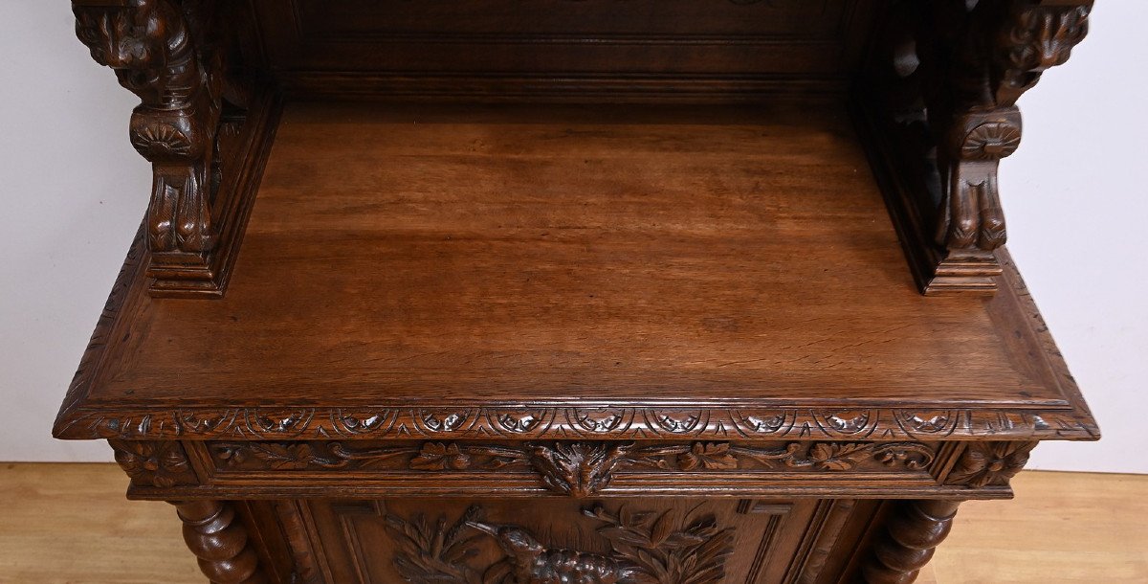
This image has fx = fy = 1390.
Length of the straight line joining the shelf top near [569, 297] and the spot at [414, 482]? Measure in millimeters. ~284 millimeters
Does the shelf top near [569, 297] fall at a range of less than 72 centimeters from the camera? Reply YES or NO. NO
